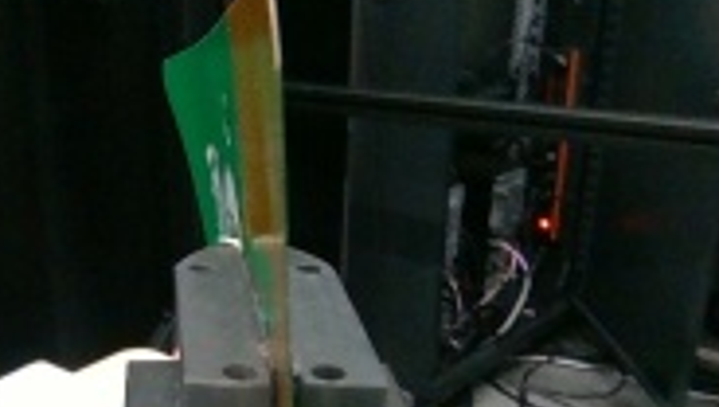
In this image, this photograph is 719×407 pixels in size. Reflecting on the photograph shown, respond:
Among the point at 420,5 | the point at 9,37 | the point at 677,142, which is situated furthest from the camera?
the point at 420,5

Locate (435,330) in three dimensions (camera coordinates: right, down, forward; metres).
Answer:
(0.151, 0.267, 1.826)

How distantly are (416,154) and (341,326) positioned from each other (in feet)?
5.383

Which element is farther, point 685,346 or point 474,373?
point 474,373

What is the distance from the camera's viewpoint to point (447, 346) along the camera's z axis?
6.328 feet

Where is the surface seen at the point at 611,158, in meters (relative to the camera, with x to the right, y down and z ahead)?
(0.543, -0.093, 2.074)

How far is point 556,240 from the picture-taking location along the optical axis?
2184mm

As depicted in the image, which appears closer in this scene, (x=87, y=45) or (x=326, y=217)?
(x=87, y=45)

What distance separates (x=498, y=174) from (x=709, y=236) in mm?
526

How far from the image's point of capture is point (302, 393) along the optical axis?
80 mm

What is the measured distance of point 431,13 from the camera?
1.641 metres

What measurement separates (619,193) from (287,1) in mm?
863

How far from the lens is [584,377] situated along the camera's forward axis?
2111 millimetres

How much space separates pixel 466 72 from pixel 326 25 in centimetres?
44.2

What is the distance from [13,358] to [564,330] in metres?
1.449

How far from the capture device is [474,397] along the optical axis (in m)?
2.011

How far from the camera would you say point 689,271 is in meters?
1.671

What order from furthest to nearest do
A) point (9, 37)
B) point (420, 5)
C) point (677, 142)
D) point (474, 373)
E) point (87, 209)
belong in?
point (474, 373) > point (420, 5) > point (87, 209) > point (9, 37) > point (677, 142)

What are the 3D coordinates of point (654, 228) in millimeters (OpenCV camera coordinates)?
(559, 56, 1819)

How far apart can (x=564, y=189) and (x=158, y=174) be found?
1.036 meters

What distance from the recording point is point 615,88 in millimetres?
2002

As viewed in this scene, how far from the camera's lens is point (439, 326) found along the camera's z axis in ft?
6.108

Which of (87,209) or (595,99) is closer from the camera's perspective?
(87,209)
